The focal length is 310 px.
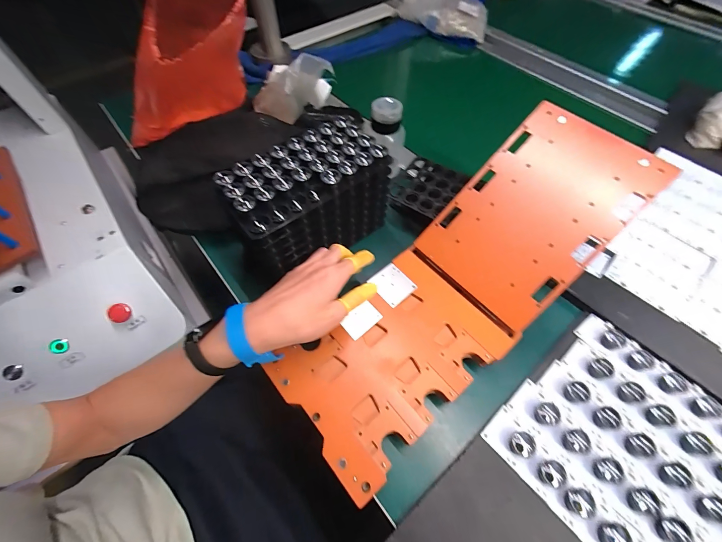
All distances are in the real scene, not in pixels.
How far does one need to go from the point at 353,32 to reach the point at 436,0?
0.743ft

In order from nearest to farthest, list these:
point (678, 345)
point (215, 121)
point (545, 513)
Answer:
point (545, 513)
point (678, 345)
point (215, 121)

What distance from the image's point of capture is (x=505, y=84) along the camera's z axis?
81.8 centimetres

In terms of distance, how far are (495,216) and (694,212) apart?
35.2cm

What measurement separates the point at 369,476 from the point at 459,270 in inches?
9.44

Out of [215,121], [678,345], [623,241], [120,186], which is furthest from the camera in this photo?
[120,186]

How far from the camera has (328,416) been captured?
312 mm

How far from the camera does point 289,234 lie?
13.65 inches

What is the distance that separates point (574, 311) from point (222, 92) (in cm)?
68.2

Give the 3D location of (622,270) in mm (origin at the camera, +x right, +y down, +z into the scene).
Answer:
(353, 0, 417)

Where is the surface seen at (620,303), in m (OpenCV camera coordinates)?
(0.334, 0.042, 0.397)

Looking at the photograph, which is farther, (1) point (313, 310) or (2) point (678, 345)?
(2) point (678, 345)

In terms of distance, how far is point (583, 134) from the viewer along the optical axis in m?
0.353

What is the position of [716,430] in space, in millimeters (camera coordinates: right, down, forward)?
(377, 170, 328)

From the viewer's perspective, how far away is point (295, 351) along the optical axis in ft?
1.133

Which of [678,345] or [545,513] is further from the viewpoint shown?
[678,345]

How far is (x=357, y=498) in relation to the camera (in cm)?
27.8

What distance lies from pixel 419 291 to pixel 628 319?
264 millimetres

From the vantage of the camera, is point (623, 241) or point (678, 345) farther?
point (623, 241)

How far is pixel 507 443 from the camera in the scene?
0.321m

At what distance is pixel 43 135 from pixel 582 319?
0.992m

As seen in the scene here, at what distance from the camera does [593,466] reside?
0.310m

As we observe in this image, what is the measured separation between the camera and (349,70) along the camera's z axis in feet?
2.488
